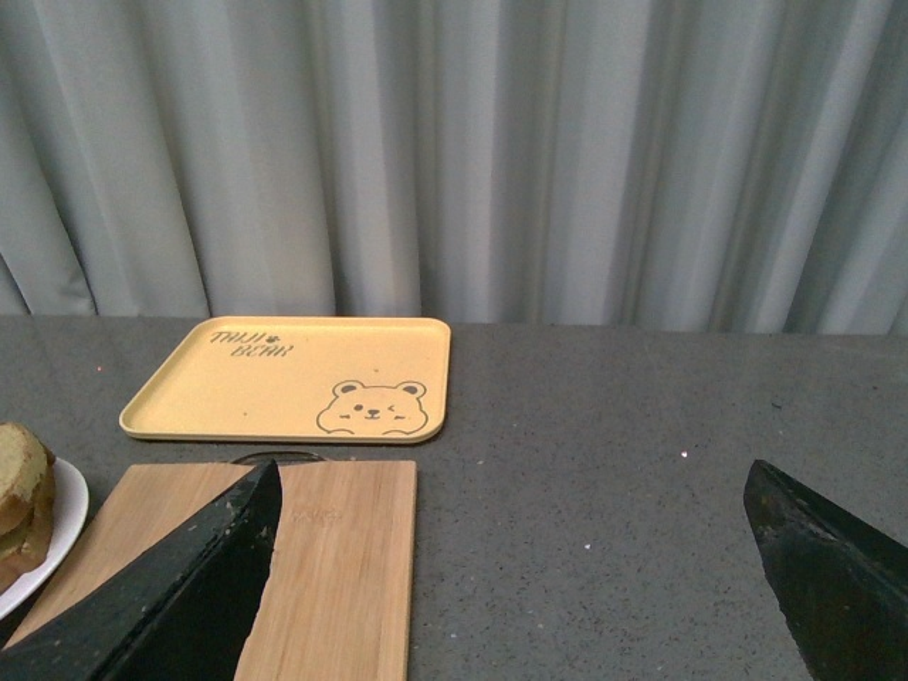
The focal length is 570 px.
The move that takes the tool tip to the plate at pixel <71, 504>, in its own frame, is 296mm to the left, 242mm down and 227mm forward.
